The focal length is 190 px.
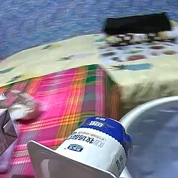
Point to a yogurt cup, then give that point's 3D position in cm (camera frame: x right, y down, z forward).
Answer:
(93, 153), at (0.3, 3.9, 11.0)

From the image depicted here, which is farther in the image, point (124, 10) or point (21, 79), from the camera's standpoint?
point (124, 10)

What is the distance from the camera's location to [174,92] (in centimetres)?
58.8

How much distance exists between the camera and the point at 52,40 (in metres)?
1.536

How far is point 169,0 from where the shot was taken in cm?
132.1

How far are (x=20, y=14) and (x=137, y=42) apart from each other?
98.1cm

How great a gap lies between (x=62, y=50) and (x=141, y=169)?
1102mm

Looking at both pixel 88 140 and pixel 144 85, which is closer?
pixel 88 140

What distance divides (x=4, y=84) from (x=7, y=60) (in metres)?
0.595

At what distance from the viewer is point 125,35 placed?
111.6cm

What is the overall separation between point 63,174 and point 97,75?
0.390 metres

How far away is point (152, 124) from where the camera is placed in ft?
1.000

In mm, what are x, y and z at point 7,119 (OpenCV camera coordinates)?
(-80, 26, 174)

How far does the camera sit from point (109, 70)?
0.749m

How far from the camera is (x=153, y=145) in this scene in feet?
1.014

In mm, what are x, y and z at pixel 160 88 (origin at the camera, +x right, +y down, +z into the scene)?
(230, -8, 592)

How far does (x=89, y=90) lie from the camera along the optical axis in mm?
416

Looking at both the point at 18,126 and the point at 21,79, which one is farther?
the point at 21,79
